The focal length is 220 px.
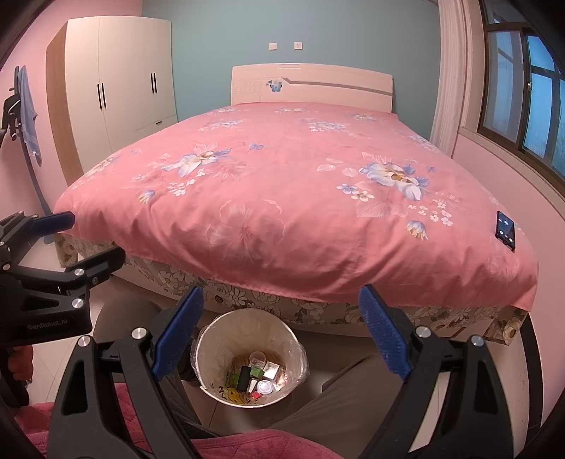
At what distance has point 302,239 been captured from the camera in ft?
1.259

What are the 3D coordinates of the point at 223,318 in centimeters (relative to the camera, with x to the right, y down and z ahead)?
(-14.0, 21.5, 49.4)

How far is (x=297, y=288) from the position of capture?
415mm

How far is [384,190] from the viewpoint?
46.0 centimetres

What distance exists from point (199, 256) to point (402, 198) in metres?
0.478

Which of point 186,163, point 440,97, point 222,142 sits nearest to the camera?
point 186,163

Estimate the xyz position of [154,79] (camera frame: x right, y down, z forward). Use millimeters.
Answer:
(-1502, -1824, 1781)

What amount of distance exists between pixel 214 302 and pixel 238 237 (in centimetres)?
24.8

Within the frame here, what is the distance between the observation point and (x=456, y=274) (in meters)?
0.321

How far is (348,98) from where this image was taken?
1.891 m

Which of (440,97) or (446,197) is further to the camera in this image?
(440,97)

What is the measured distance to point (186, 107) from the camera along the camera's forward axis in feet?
7.709

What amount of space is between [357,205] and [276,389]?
59.4cm

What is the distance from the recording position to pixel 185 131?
1.050m

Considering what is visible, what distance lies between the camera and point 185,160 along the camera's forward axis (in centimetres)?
64.4

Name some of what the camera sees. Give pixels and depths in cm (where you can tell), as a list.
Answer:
- bed (268, 198): 42.9 cm
- trash bin (215, 339): 49.0 cm
- phone (506, 230)

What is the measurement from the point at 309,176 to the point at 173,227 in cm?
33.7

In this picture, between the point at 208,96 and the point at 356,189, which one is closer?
the point at 356,189
